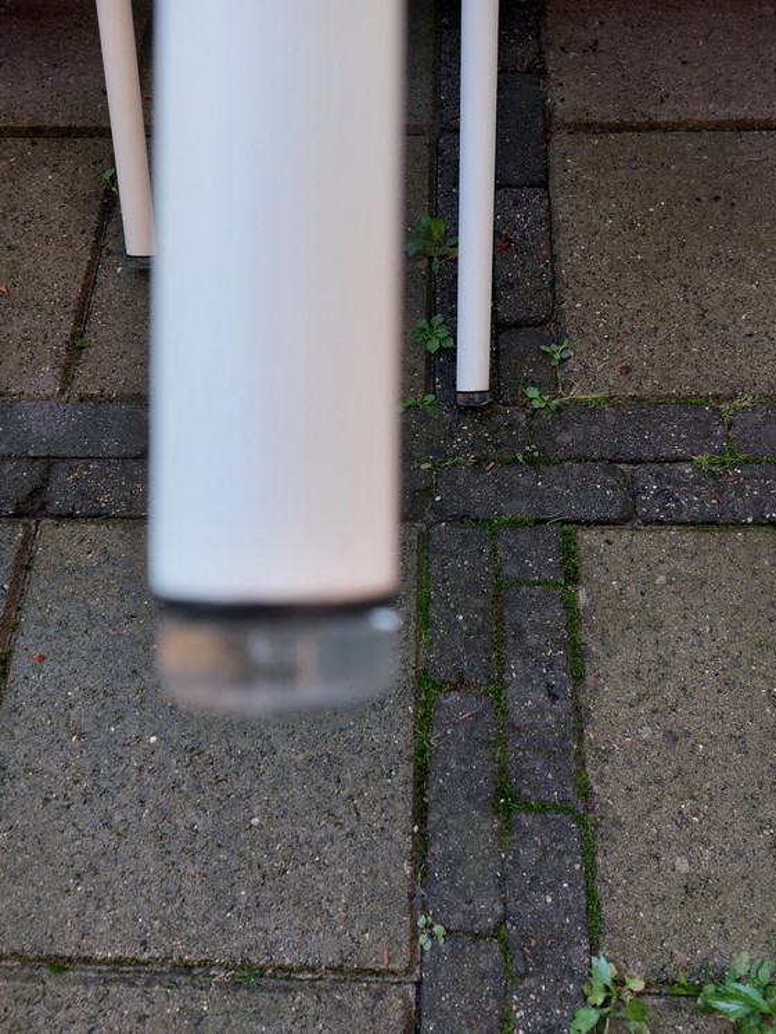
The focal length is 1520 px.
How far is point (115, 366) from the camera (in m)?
1.64
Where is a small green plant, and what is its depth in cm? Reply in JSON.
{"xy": [610, 1000], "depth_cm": 124.0}
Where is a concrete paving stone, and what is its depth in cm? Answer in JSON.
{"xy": [463, 817], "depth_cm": 132.3}
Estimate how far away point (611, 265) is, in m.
1.69
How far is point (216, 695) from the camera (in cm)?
138.9
